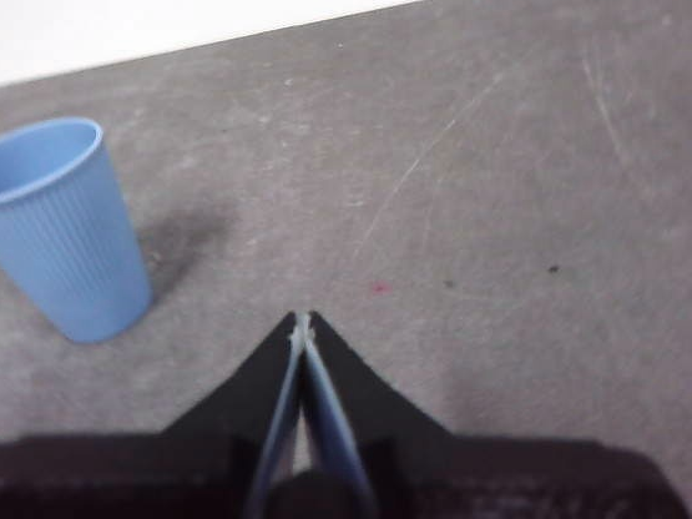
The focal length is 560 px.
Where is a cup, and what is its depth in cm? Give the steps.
Position in the image: (34, 194)
Edge pixels: (8, 275), (116, 180)
Span in pixels = √((116 − 8)² + (275 − 180)²) = 144 px
Physical span ≈ 7.1 cm
Distance = focal length × physical span ÷ span in pixels = 560 × 7.1 ÷ 144 = 27.6 cm
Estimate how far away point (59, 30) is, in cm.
74.8
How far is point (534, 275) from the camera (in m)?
0.29
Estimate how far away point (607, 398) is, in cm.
22.8
